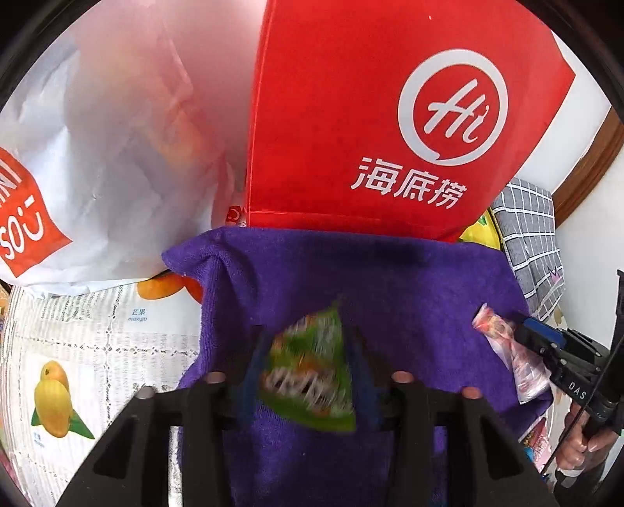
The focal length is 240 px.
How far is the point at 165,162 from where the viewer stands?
0.330ft

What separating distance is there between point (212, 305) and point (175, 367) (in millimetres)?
54

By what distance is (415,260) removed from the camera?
0.206 m

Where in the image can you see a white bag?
(98,156)

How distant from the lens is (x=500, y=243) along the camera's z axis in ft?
0.777

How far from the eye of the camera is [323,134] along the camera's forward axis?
0.111 meters

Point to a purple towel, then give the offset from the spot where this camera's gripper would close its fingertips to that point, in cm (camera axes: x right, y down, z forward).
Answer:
[390,273], offset (7.4, -3.3, 7.4)

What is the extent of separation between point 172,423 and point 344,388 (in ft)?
0.287

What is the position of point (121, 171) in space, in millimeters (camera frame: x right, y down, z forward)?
(-85, -45, 78)

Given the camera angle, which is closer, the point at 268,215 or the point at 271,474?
the point at 271,474

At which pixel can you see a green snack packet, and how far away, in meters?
[312, 374], 0.117 meters

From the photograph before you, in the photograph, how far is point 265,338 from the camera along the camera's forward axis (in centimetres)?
10.2

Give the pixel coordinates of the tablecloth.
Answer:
[98, 351]

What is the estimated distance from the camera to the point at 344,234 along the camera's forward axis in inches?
7.04

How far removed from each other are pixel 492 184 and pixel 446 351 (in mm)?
153

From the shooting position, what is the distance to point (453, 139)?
4.46 inches

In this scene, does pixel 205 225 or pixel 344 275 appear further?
pixel 344 275

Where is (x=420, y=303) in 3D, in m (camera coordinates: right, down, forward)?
(0.102, 0.029, 0.199)

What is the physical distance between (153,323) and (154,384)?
44 millimetres

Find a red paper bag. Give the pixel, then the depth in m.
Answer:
(371, 117), 0.103 m

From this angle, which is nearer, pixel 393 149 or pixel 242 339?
pixel 393 149

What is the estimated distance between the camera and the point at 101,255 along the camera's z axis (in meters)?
0.101
